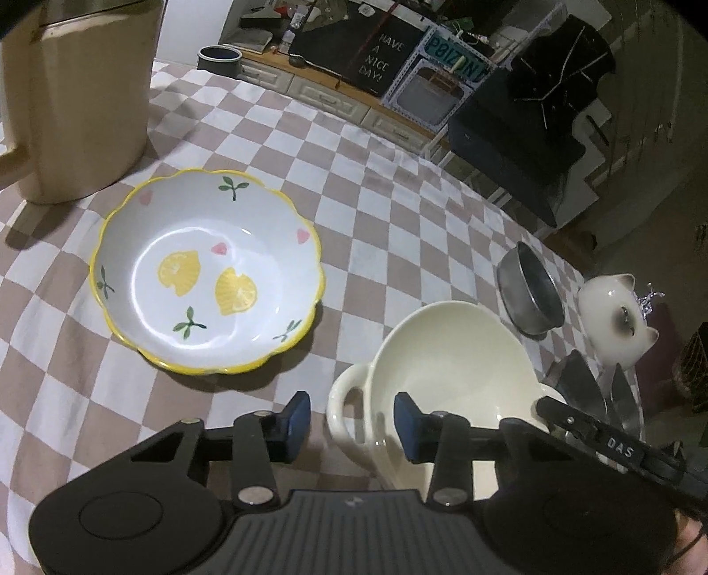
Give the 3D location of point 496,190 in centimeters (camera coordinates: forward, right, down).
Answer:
(155.6, 76.9, -71.2)

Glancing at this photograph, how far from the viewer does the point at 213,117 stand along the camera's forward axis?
11.36 inches

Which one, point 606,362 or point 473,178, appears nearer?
point 606,362

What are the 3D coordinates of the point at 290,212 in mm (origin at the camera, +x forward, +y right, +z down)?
(226, -45, -79)

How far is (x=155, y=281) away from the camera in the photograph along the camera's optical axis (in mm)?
192

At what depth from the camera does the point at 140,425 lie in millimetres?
161

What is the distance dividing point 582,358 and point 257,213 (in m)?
0.39

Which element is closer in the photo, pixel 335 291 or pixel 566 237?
pixel 335 291

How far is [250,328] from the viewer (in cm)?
21.2

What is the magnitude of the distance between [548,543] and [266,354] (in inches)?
6.24

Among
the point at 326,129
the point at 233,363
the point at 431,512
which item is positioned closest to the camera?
the point at 431,512

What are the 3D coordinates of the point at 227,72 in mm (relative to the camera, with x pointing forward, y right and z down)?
(1290, -671, -1337)

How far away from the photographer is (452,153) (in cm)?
142.8

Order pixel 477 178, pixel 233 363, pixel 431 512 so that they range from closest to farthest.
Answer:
pixel 431 512 < pixel 233 363 < pixel 477 178

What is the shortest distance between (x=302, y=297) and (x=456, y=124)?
1.78m

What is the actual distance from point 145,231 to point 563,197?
247.6 centimetres

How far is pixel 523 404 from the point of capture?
0.746ft

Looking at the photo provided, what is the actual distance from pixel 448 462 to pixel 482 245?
1.269 feet

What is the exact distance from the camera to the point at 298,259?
0.22 metres

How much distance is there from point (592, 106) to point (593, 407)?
196.2cm

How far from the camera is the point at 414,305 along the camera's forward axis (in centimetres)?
30.1

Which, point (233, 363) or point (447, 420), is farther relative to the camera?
point (233, 363)

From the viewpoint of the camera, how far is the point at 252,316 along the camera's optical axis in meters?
0.22
